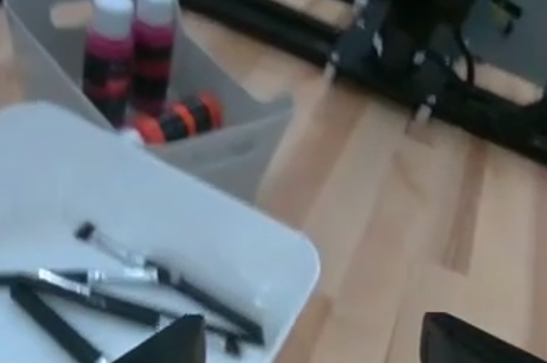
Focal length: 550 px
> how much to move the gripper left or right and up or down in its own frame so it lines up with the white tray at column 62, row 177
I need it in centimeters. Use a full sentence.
The sideways and vertical offset from the gripper's axis to the white tray at column 62, row 177 is 14.0 centimetres to the left and 2.2 centimetres down.
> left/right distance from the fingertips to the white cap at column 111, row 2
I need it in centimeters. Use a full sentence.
The side offset from the fingertips to the white cap at column 111, row 2 works out to 11.9 centimetres to the left.
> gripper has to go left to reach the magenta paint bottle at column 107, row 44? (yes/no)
Yes
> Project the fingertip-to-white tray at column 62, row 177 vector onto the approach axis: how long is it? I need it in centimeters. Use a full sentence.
The approach-axis offset between the TCP and the white tray at column 62, row 177 is 23.4 centimetres.
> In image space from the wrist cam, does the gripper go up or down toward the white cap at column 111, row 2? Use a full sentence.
To point straight at the white cap at column 111, row 2, the robot's hand shifts in its camera picture up.
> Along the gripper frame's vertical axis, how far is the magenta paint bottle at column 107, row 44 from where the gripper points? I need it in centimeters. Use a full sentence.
In the eye-in-hand camera, the up/down gap between the gripper's aim and the magenta paint bottle at column 107, row 44 is 5.5 centimetres up.
